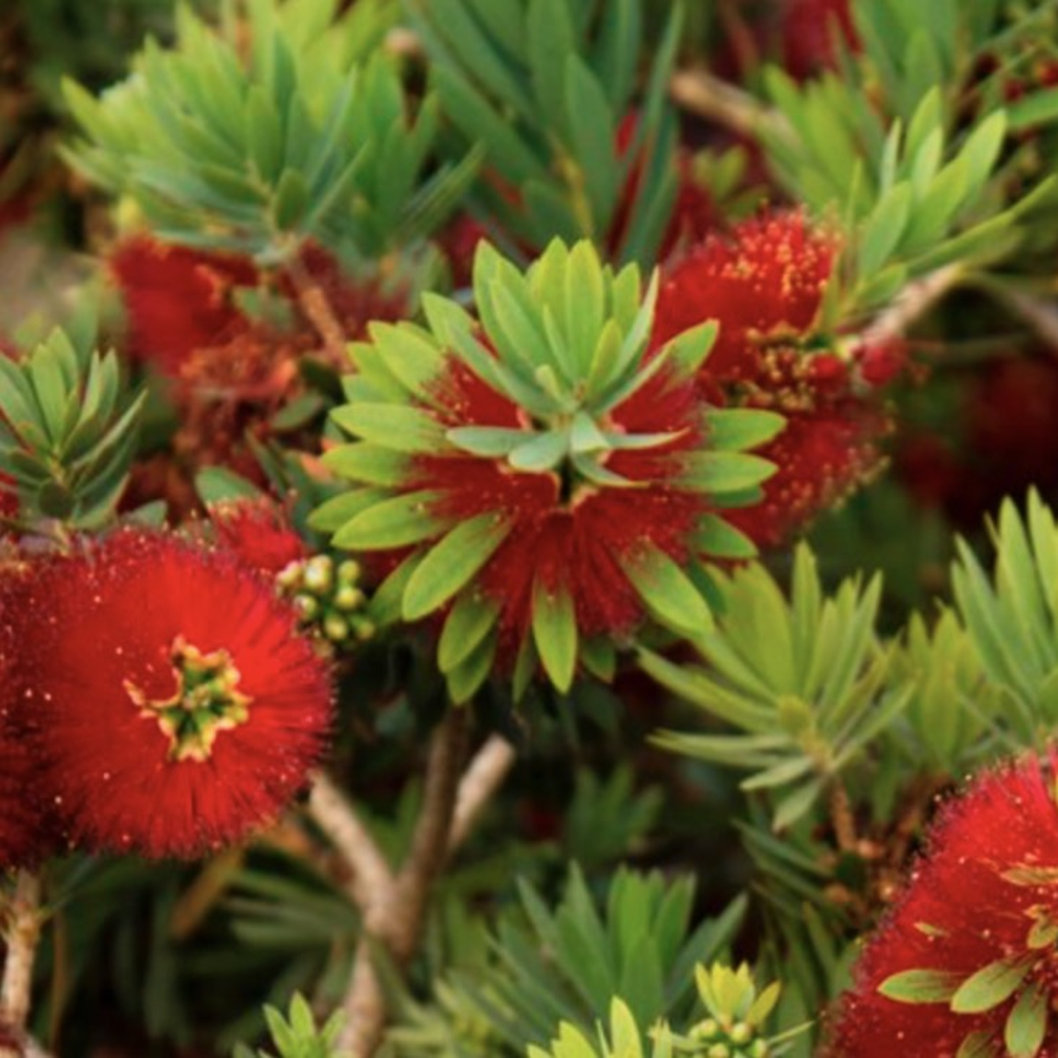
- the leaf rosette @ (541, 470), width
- Around 0.079m.
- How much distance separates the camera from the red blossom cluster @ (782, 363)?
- Around 0.792m.
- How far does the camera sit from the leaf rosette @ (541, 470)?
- Around 0.737m.
